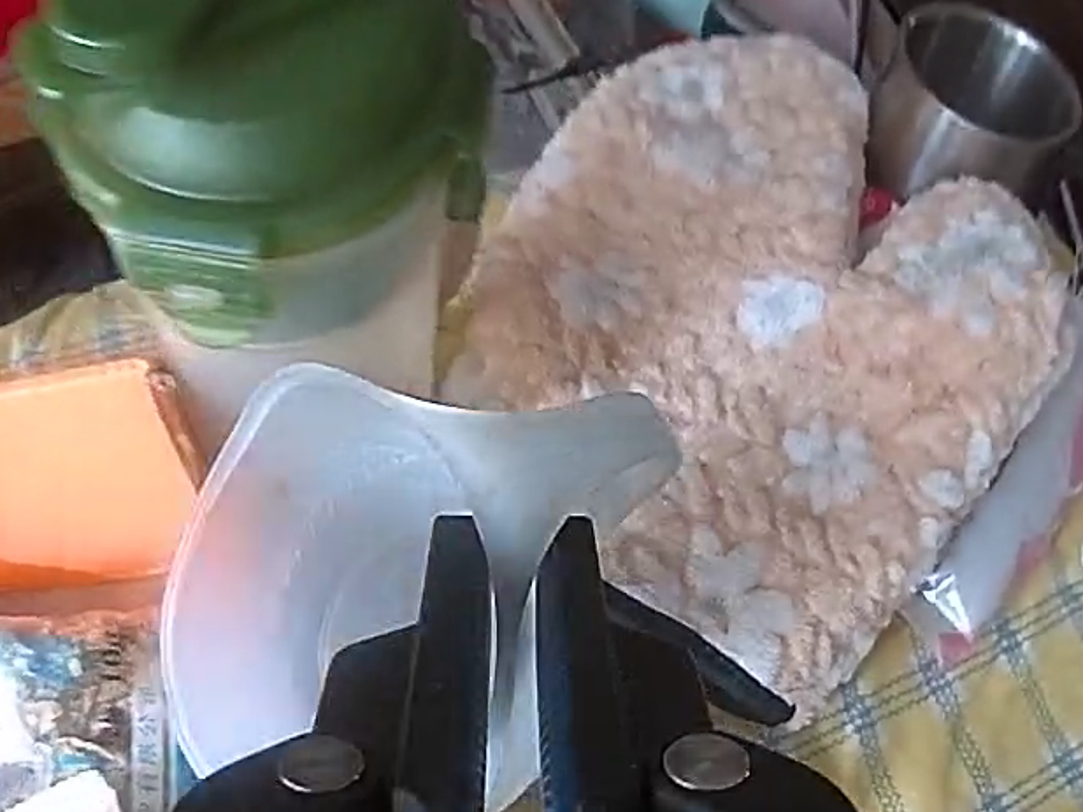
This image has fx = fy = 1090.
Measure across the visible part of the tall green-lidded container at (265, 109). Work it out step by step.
Real span: about 6.8 cm
Opposite edges: (90, 214), (486, 113)
Span in the image = sqrt((486 - 90)^2 + (214 - 113)^2) = 409 px
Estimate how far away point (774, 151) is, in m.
0.326
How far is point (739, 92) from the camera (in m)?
0.345
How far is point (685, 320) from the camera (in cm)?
30.5
